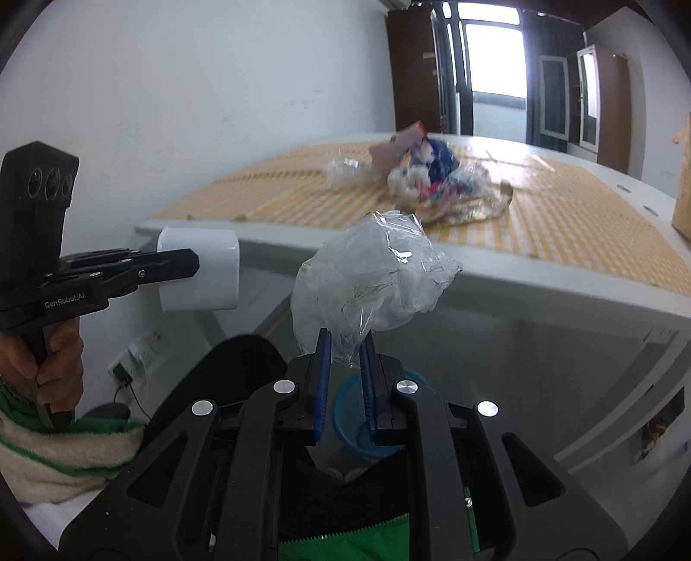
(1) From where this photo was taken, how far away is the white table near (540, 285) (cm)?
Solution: About 18.4 centimetres.
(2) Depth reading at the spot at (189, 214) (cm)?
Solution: About 46.2 centimetres.
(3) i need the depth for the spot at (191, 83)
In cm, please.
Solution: About 58.2 centimetres.
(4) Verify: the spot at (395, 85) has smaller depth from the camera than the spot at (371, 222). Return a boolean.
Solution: False
